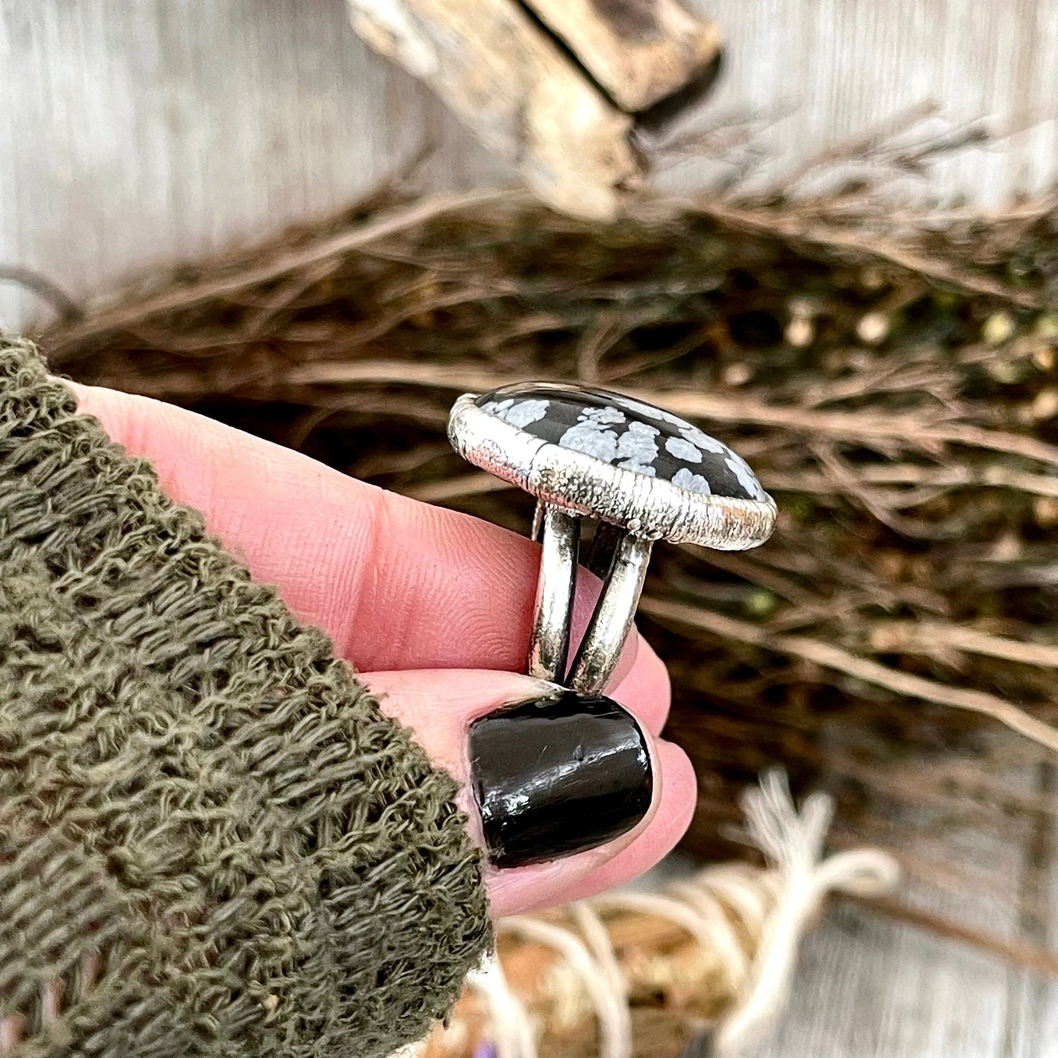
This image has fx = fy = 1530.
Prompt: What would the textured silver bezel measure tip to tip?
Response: 26 mm

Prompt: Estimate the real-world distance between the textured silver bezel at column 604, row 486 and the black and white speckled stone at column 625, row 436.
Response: 6 mm

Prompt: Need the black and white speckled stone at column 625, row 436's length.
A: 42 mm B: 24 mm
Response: B

